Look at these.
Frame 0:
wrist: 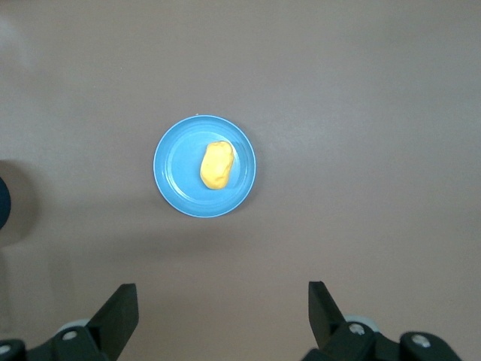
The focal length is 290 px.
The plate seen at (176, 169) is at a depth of 57.8 centimetres.
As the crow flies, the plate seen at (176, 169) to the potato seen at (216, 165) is 8.7 centimetres.
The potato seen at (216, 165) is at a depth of 54.9 centimetres.
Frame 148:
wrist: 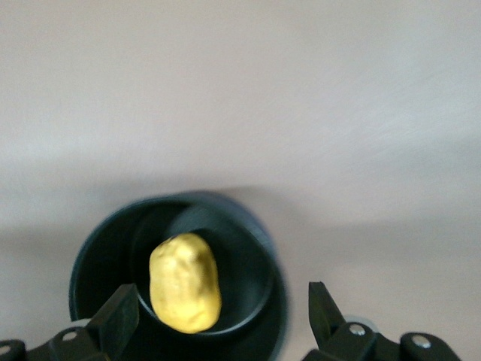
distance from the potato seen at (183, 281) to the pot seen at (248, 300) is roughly 8.0 centimetres
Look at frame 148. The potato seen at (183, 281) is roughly 5.9 centimetres across.
